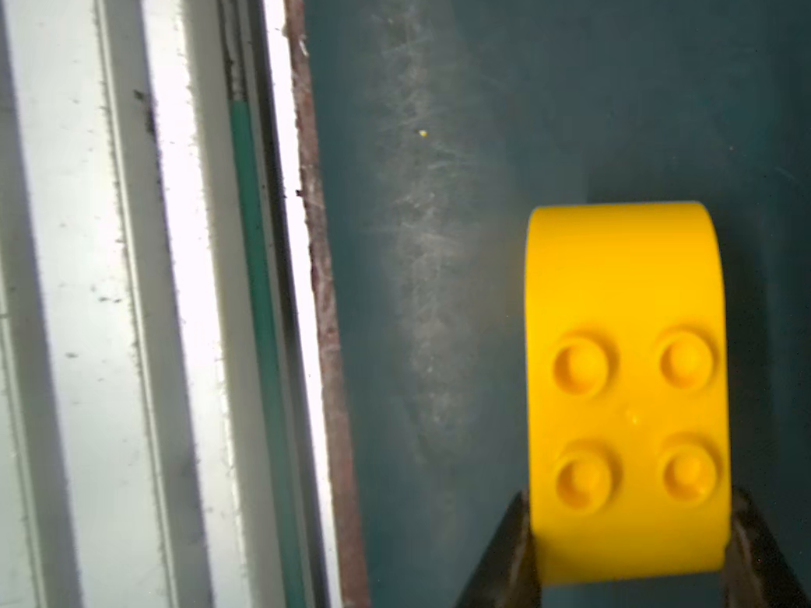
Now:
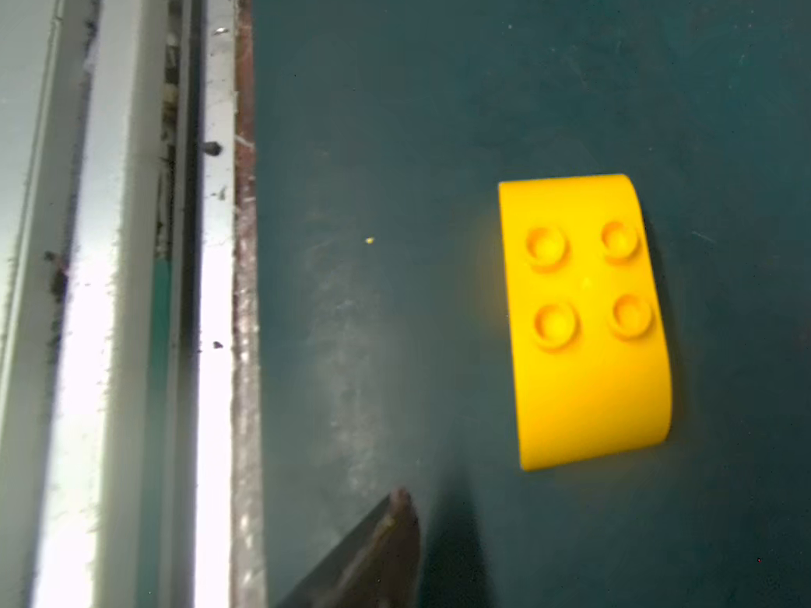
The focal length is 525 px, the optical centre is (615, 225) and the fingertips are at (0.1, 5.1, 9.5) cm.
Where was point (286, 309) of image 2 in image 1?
[347, 192]
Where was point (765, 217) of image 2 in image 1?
out of view
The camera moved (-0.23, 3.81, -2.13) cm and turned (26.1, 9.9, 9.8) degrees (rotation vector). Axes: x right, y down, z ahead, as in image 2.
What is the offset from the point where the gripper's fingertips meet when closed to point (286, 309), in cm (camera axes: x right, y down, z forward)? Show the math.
Same point in image 1: (347, 192)
Lens distortion: small
Corrected for the turn = (347, 192) rotated by (-26.1, -9.9, -9.8) degrees = (201, 523)
Disparity in y = 523 - 309 = 214 px
Pixels from centre = 523 - 225 = 298 px
Depth = (focal length * move down - pixels from centre * move ahead) / disparity = (525 * 3.81 - 298 * (-2.13)) / 214 = (2000.25 - (-634.74)) / 214 = 2634.99 / 214 = 12.3 cm
Right of the camera = (x - centre x) * depth / focal length = (286 - 615) * 12.3 / 525 = -7.7 cm
Down from the camera = (y - centre y) * depth / focal length = (309 - 225) * 12.3 / 525 = 2.0 cm
Offset = (right, down, depth) - fingertips = (-7.7, 2.0, 12.3) - (0.1, 5.1, 9.5) = (-7.8, -3.1, 2.8) cm
Would closing now pinch that exact spot? no
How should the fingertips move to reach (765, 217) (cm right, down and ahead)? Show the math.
Same point in image 1: out of view, so can't triangulate
Depth: about 15.0 cm
Right of the camera = (x - centre x) * depth / focal length = (765 - 615) * 15.0 / 525 = 4.3 cm
Down from the camera = (y - centre y) * depth / focal length = (217 - 225) * 15.0 / 525 = -0.2 cm
Offset = (right, down, depth) - fingertips = (4.3, -0.2, 15.0) - (0.1, 5.1, 9.5) = (4.2, -5.3, 5.5) cm
Would closing now pinch that exact spot? no
